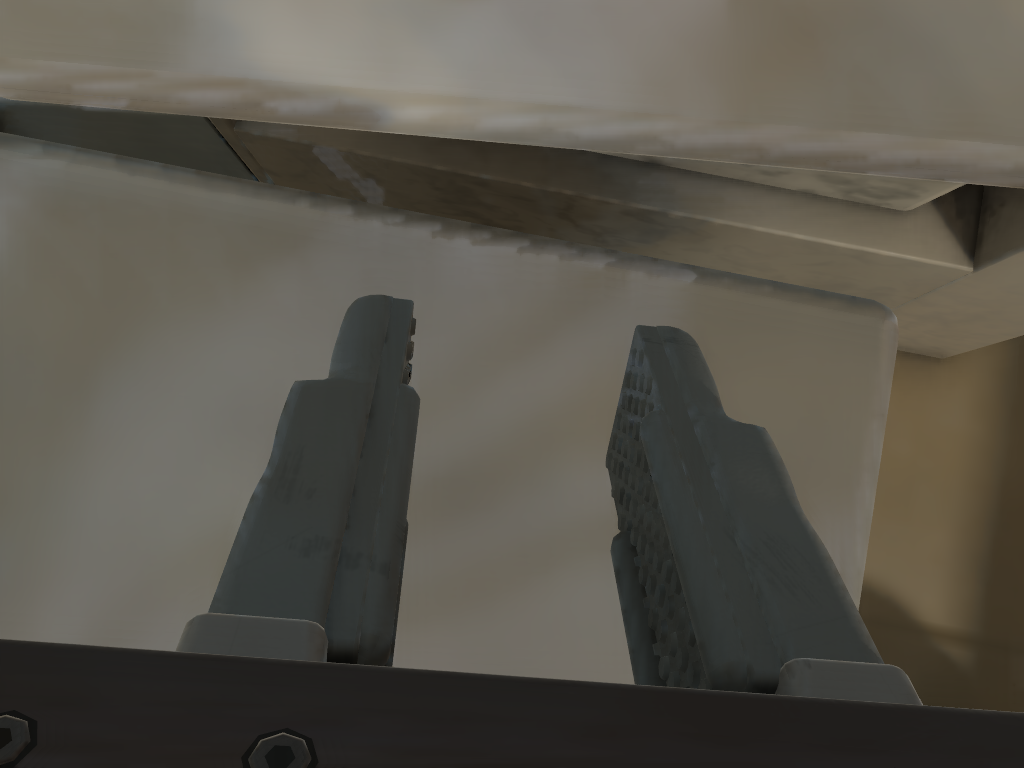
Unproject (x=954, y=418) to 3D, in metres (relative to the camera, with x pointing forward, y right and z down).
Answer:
(0.831, 0.414, 0.032)

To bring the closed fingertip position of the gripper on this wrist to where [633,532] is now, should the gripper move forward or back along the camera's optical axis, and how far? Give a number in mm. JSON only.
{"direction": "back", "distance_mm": 21}

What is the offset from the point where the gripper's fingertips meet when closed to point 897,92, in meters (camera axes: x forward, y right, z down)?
(0.074, 0.098, -0.075)

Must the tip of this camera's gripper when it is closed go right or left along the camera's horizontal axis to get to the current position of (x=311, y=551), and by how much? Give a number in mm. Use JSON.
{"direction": "left", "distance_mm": 21}

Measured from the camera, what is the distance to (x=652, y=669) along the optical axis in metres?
0.113

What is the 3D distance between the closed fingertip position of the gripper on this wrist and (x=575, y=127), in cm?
10.2

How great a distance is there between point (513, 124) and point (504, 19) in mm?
27

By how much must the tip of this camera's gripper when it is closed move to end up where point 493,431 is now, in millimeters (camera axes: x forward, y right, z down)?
(163, -7, 17)

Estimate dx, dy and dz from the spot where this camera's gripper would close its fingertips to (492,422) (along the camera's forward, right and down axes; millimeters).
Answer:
(163, -7, 14)

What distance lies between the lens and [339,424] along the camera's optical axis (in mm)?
109

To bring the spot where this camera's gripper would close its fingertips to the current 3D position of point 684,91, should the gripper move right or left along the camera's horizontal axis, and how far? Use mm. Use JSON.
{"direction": "right", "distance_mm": 44}

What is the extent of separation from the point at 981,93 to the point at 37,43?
243 mm

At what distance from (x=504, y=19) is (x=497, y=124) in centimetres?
2.7

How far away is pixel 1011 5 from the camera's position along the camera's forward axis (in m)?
0.231

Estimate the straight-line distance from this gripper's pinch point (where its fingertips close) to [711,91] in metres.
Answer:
0.117

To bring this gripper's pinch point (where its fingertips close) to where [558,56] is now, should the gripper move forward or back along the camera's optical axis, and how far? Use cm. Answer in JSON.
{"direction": "forward", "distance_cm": 7.5}

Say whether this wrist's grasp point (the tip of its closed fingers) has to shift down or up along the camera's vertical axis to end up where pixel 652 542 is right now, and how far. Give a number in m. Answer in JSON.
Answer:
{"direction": "down", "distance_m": 0.022}

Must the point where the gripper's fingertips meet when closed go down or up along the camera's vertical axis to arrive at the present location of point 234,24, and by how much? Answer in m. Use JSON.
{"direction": "up", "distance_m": 0.093}

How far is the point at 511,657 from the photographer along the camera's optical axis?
30.8 centimetres

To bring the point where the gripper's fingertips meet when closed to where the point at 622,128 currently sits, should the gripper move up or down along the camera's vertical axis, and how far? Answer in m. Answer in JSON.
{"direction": "up", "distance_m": 0.066}
